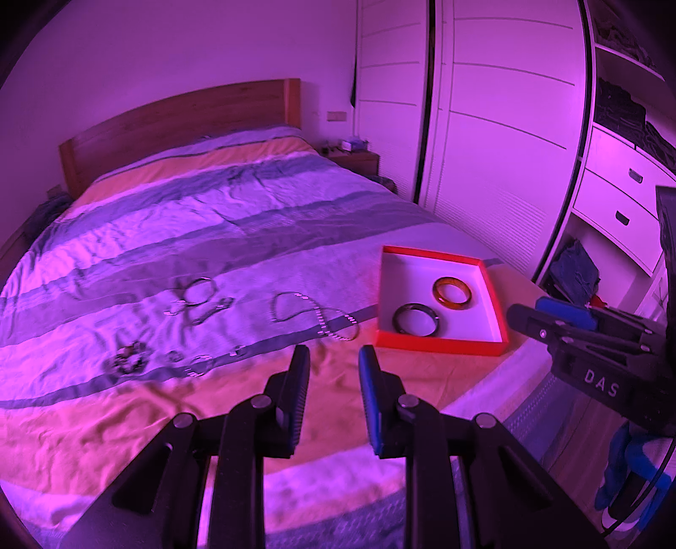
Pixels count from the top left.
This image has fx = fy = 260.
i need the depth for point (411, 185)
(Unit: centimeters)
157.0 centimeters.
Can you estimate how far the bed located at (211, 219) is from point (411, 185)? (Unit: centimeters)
133.1 centimeters.
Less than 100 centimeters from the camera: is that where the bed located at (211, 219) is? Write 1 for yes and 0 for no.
1
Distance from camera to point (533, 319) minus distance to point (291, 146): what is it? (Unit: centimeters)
-120.9 centimeters.
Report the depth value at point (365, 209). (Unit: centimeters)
70.4 centimeters.
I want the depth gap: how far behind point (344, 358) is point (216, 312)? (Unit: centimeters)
5.2 centimeters.
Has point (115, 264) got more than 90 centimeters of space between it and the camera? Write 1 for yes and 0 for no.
0
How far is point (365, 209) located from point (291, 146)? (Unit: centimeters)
93.2 centimeters.
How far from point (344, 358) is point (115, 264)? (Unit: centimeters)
63.0 centimeters.
